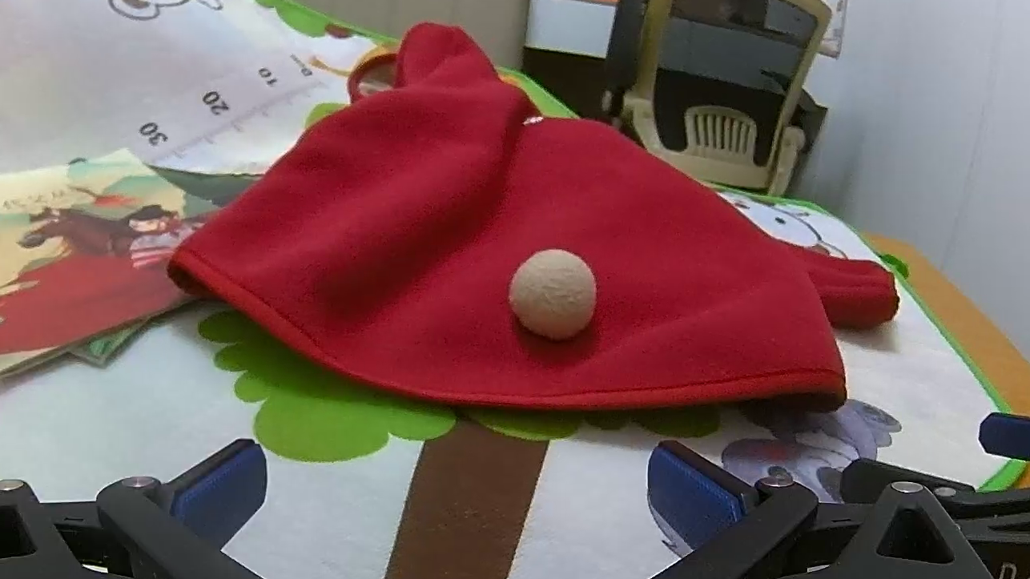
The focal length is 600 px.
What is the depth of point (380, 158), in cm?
37.3
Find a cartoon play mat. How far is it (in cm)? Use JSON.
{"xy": [14, 91], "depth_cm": 44.0}
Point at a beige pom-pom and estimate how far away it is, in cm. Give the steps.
Pixel: (552, 294)
Edge pixels: (552, 249), (552, 339)
Size in pixels = 339 - 249 = 90 px
True size ~ 4.2 cm
Distance from the camera = focal length * true size / size in pixels = 600 * 4.2 / 90 = 28.0 cm
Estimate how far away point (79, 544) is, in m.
0.078
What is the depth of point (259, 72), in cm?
69.7
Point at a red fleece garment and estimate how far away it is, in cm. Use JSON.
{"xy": [454, 251], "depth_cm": 33.8}
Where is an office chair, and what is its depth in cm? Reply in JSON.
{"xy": [726, 83], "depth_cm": 122.4}
